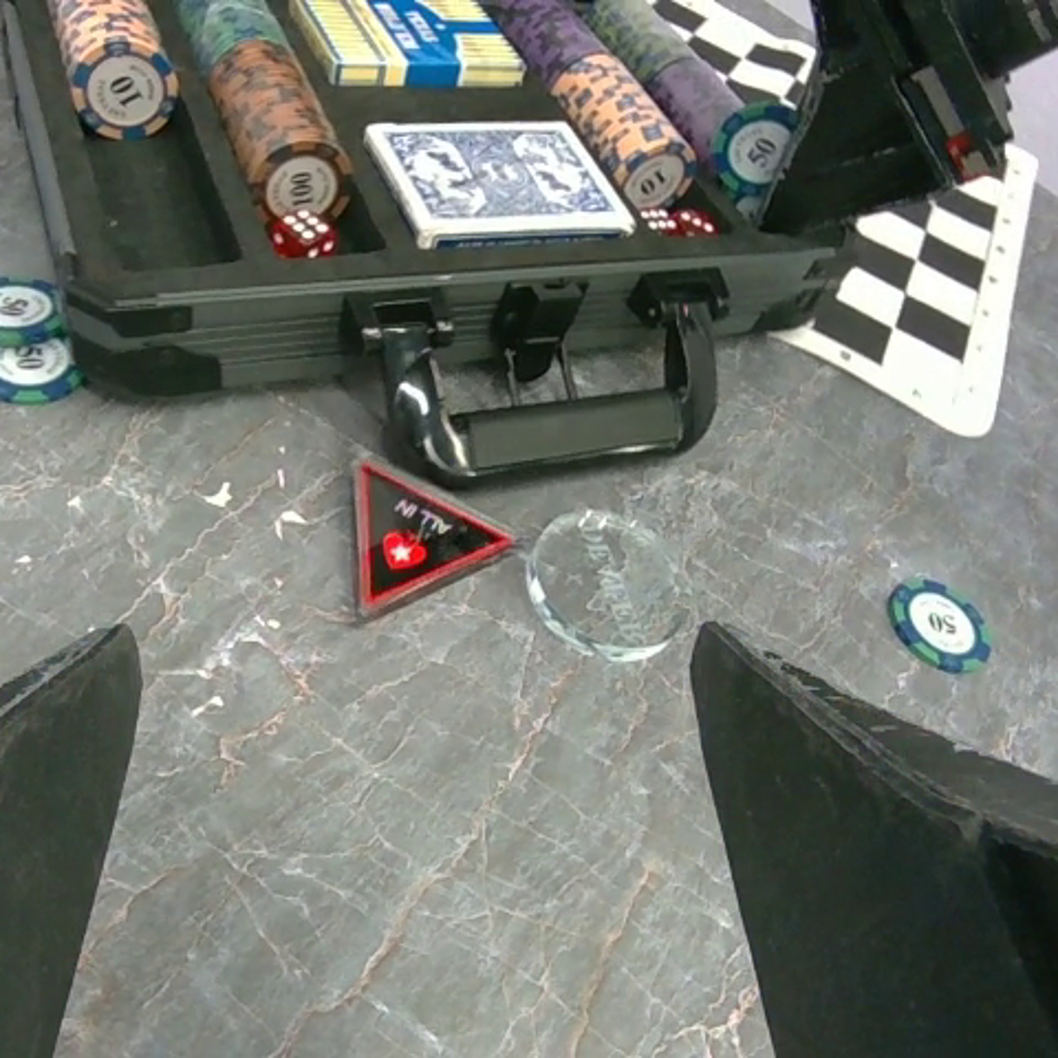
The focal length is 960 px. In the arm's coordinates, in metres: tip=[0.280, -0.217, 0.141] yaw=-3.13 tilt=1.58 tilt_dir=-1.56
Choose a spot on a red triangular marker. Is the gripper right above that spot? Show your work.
Red triangular marker: pixel (415, 536)
Where the gripper would land: (321, 917)
Offset right in the picture ≈ 0.023 m
Offset up in the picture ≈ 0.123 m
Picture right, in the arm's axes = (cos(yaw), sin(yaw)) = (cos(-3.13), sin(-3.13)) = (-1.000, -0.012)
Picture up, in the arm's axes = (-sin(yaw), cos(yaw)) = (0.012, -1.000)
Move = offset right × picture right + offset up × picture up = 0.023 × (-1.000, -0.012) + 0.123 × (0.012, -1.000) = (-0.022, -0.123) m
Goal = tip + move = (0.280, -0.217) + (-0.022, -0.123) = (0.258, -0.340) m
Length of the move = √((-0.022)² + (-0.123)²) = 0.125 m
Lined up (within 0.02 m)? 0.125 ≥ 0.02, so no
